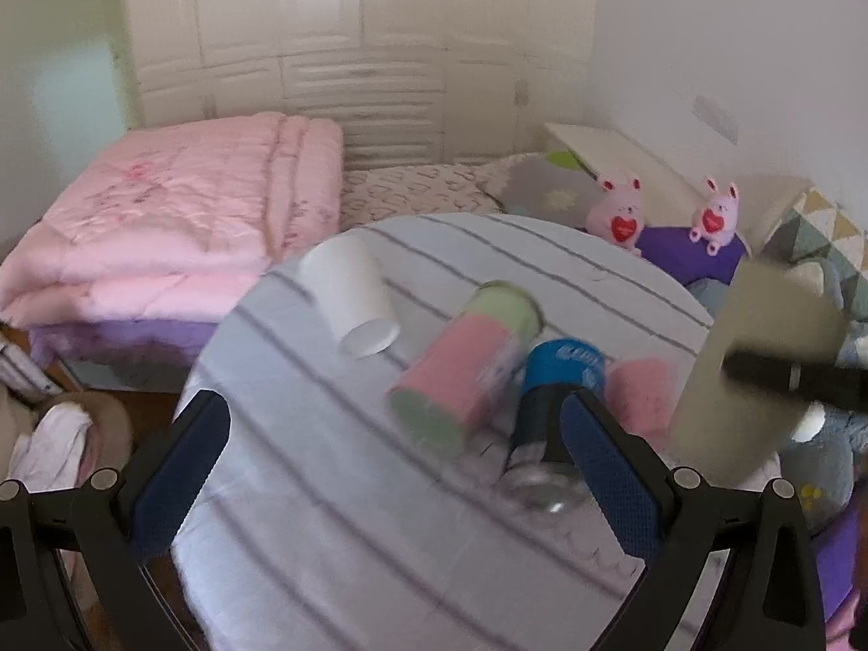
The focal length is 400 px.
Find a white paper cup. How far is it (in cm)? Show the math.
Position in the image: (337, 270)
Endpoints: (323, 242), (382, 350)
Size in the image = √((382 - 323)² + (350 - 242)²) = 123 px
Physical size ≈ 10.4 cm
Depth = focal length × physical size / size in the image = 400 × 10.4 / 123 = 33.8 cm
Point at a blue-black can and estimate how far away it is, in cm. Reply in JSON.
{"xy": [539, 476], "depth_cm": 20.0}
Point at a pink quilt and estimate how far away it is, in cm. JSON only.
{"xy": [175, 221], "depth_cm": 80.5}
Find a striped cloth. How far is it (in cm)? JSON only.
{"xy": [337, 558], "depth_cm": 20.3}
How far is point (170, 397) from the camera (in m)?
1.07
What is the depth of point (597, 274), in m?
0.42
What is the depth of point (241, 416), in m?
0.28
